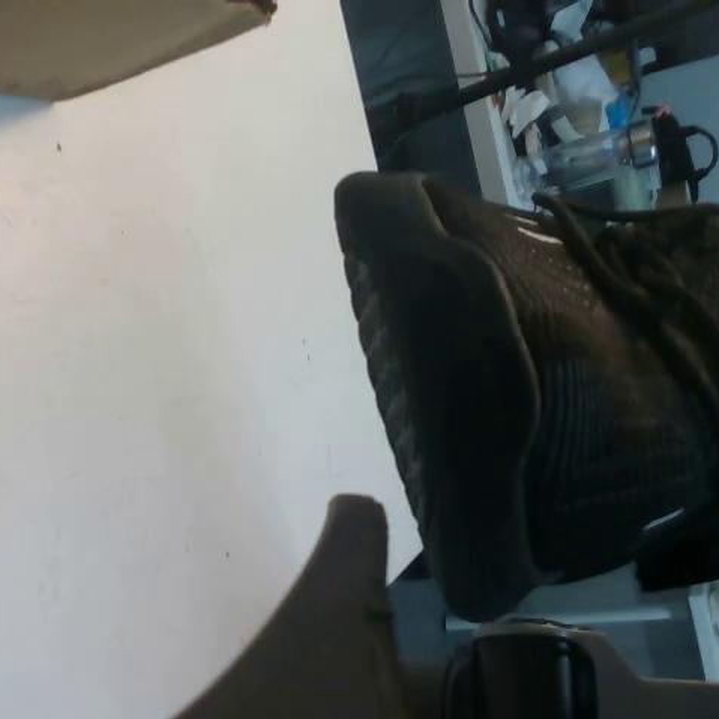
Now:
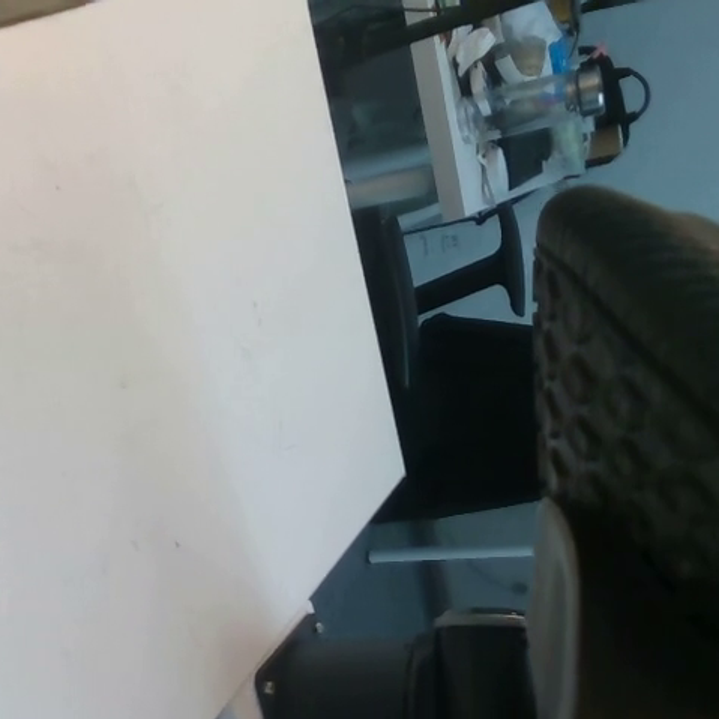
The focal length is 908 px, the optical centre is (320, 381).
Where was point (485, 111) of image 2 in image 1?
[541, 170]
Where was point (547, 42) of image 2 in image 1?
[603, 102]
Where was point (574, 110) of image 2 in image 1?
[627, 163]
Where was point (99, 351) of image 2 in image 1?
[158, 375]
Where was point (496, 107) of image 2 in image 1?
[552, 165]
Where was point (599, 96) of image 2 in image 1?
[652, 149]
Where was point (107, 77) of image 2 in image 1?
[167, 139]
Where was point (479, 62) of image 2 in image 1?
[533, 123]
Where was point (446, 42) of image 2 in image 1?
[500, 107]
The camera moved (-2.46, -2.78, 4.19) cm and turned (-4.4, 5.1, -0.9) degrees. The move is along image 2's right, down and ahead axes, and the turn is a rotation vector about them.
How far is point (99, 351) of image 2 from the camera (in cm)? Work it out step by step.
Same point in image 1: (158, 375)
Lens distortion: small
Without the rotation = (158, 375) rotated by (4.4, -5.1, 0.9) degrees = (73, 301)
Parallax in y = 301 - 351 = -50 px
Pixels from centre = 301 - 381 = -80 px
Depth = (focal length × move down - pixels from centre × move ahead) / parallax = (908 × (-2.78) - (-80) × 4.19) / (-50) = (-2524.24 - (-335.2)) / (-50) = -2189.04 / (-50) = 43.8 cm
